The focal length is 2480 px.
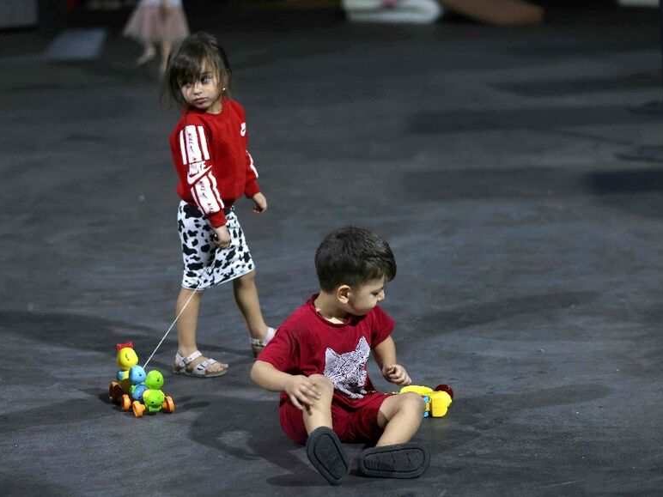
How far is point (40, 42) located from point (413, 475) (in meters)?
35.1

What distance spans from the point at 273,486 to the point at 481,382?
219 cm

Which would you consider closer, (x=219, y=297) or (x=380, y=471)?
(x=380, y=471)

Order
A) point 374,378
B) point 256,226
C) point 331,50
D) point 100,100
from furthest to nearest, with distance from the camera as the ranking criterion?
point 331,50 > point 100,100 > point 256,226 > point 374,378

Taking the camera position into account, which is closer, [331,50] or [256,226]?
[256,226]

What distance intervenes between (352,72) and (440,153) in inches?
426

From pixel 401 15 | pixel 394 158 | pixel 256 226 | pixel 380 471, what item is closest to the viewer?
pixel 380 471

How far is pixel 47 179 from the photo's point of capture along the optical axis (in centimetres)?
2039

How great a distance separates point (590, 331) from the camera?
38.5 feet

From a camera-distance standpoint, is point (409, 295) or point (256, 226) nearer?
point (409, 295)

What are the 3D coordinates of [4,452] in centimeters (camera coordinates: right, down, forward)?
(-123, 77, 934)

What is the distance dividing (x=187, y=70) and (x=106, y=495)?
8.90 ft

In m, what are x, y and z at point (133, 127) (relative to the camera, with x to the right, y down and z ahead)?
(-2.00, -1.23, 25.12)

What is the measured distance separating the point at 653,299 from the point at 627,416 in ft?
10.5

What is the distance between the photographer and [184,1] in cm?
5775

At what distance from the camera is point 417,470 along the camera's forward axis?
847 centimetres

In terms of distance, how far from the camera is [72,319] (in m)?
13.0

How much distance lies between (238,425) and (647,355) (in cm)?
214

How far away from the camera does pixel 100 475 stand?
8.78 metres

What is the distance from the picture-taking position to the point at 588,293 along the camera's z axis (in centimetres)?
1297

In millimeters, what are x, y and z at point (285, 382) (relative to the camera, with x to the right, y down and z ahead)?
(-158, 461, 8547)

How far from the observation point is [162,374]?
36.7ft

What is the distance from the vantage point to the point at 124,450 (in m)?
9.27
